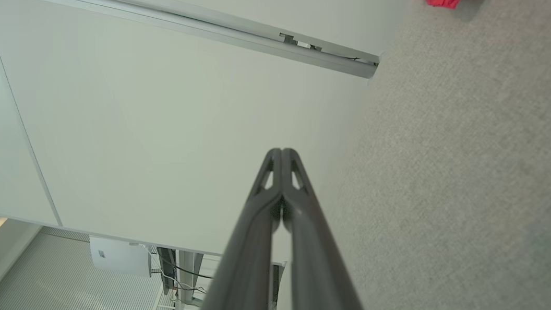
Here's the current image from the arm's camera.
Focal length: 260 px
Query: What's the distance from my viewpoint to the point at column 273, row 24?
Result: Looks like 595 millimetres.
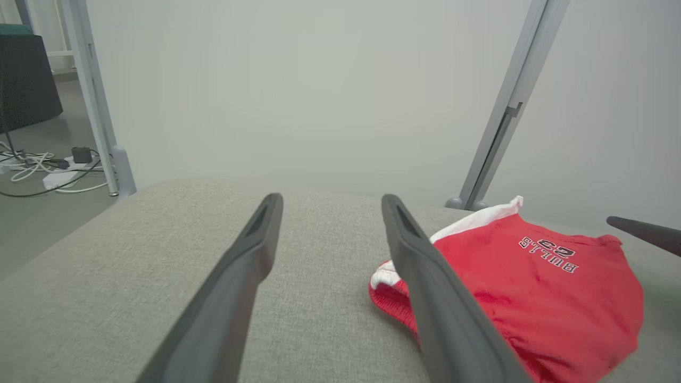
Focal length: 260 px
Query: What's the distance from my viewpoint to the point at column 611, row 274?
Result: Looks like 261 millimetres.
